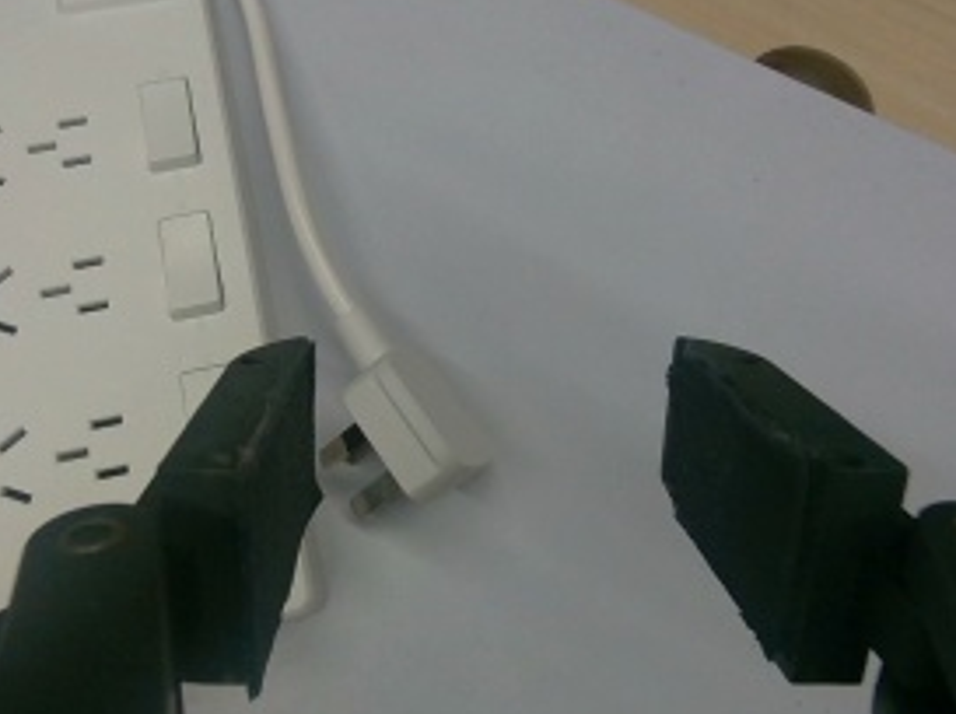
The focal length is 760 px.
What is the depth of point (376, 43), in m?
0.251
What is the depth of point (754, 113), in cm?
24.4
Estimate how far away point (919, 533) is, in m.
0.067
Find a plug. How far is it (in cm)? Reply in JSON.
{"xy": [414, 428], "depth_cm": 17.9}
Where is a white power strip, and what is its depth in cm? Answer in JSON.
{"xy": [92, 288], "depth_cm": 19.9}
